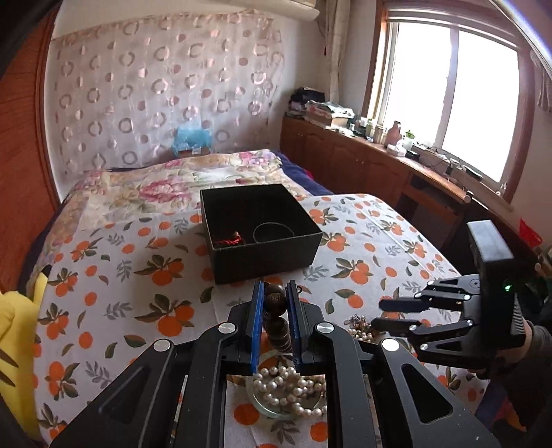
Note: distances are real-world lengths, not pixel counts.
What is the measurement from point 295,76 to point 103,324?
247.1 cm

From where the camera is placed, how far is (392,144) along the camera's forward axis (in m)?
1.33

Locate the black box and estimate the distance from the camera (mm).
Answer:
(242, 262), 221 mm

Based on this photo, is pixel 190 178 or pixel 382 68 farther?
pixel 382 68

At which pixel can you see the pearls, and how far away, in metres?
(286, 383), 0.147 metres

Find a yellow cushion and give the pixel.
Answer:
[21,331]

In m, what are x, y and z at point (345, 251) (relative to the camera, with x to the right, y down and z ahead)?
(0.106, 0.025, 0.312)

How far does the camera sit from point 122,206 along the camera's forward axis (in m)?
0.81

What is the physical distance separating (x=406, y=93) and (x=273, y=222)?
6.408ft

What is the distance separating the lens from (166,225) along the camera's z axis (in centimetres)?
30.0

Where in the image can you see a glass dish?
(262, 407)

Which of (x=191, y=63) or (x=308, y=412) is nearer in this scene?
(x=308, y=412)

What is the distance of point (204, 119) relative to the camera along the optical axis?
1.74 m

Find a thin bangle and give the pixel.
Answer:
(273, 230)

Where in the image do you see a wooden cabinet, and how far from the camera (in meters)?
[362,162], 1.403 meters

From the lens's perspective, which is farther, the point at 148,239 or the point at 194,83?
the point at 194,83

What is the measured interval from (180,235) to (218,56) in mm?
1984

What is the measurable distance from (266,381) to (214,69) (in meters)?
2.15

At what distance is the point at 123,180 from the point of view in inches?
38.97

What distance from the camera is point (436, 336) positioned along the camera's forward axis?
0.13 metres

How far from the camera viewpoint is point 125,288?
0.20 metres

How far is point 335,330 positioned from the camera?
0.07 m

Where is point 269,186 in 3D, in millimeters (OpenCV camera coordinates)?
(-9, -73, 319)
